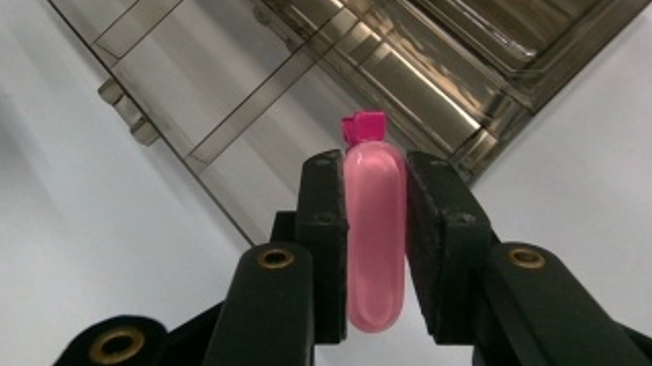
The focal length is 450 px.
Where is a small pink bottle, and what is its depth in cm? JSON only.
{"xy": [373, 166], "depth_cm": 9.4}
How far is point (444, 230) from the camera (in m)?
0.075
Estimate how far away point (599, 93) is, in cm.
21.0
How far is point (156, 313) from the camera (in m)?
0.206
